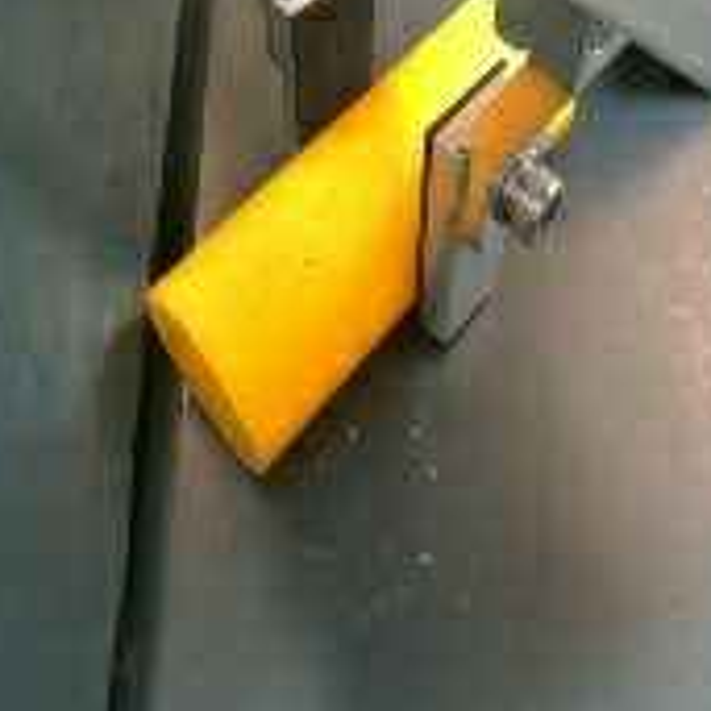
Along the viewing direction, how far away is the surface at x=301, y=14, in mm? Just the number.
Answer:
125
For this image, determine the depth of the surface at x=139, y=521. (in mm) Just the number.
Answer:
124
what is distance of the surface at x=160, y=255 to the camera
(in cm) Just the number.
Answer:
15.1
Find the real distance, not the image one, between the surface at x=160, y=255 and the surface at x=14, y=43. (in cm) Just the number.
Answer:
4.3
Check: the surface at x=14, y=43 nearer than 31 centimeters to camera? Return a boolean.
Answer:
true
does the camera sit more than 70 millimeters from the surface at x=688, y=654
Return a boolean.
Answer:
true
